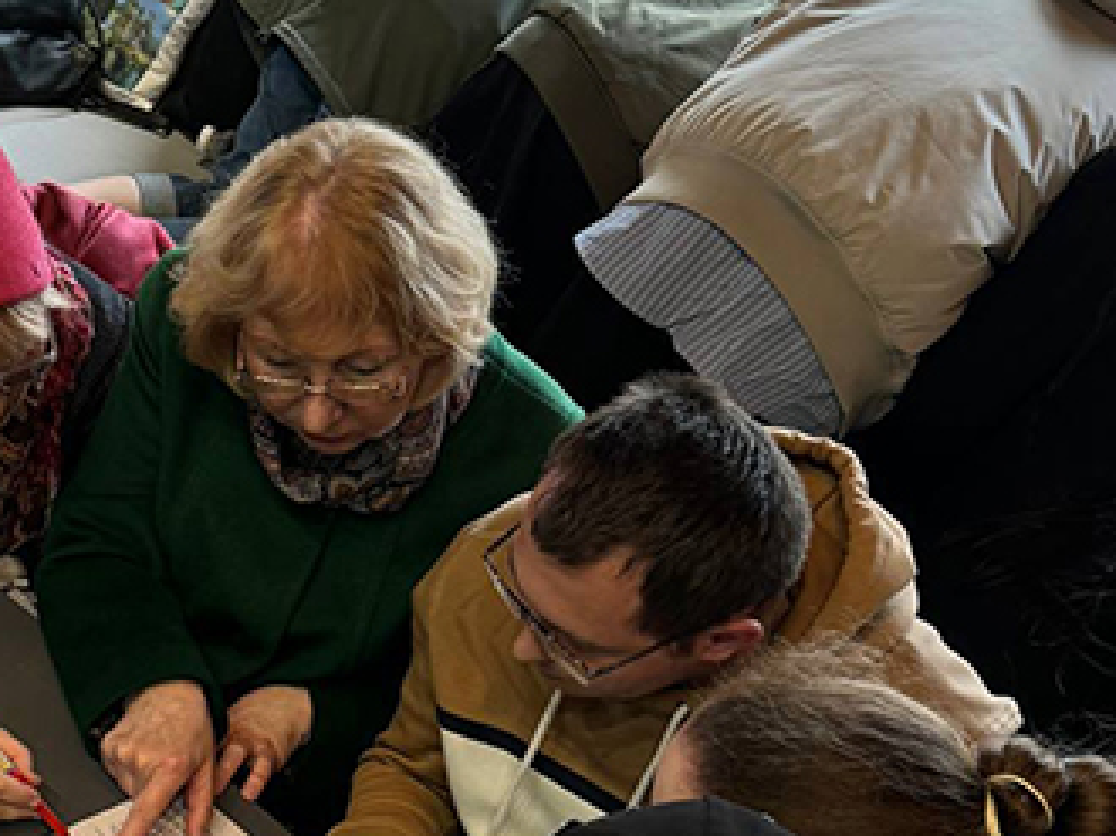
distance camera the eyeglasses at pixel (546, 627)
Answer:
About 2.10 metres
